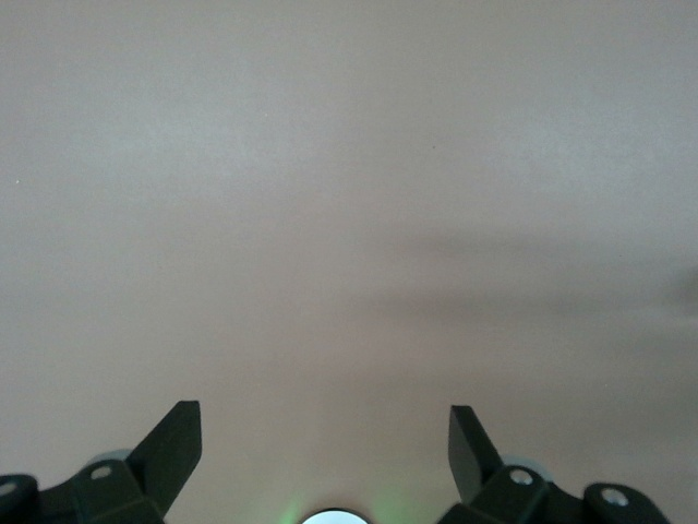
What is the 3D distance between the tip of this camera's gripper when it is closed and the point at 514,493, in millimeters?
82

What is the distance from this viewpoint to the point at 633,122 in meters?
0.61

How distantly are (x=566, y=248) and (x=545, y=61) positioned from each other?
0.27m

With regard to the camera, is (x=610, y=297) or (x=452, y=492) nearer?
(x=610, y=297)

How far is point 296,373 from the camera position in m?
0.67

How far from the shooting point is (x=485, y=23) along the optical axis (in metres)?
0.58

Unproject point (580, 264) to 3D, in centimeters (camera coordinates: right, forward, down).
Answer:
(35.1, 64.7, -0.3)

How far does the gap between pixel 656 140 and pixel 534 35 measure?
237mm

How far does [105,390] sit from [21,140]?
1.268 ft

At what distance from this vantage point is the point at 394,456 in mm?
700

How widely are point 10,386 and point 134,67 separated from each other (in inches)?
20.67

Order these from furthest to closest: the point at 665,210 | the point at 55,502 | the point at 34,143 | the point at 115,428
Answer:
the point at 115,428, the point at 665,210, the point at 34,143, the point at 55,502

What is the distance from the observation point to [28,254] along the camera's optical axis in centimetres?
61.8

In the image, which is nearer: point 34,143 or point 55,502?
point 55,502

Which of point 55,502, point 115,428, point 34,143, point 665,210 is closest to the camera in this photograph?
point 55,502

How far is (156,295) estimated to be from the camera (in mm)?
635

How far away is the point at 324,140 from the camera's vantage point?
0.60 meters

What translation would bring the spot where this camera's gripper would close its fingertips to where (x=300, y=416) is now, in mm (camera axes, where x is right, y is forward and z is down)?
(-74, 516, 179)

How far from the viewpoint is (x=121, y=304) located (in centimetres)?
63.6

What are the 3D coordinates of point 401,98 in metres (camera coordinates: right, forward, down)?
(0.069, 0.592, -0.236)

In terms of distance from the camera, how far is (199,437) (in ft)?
0.50

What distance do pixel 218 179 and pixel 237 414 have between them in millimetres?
369

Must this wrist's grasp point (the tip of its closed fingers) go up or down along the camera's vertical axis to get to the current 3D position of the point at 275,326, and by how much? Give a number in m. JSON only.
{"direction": "down", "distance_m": 0.030}

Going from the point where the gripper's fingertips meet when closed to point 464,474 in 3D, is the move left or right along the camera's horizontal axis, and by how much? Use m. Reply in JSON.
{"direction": "right", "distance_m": 0.046}

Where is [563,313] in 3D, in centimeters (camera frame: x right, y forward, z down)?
(33.2, 66.2, 7.4)

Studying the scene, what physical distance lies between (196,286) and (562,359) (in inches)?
23.06

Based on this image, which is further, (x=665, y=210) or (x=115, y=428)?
(x=115, y=428)
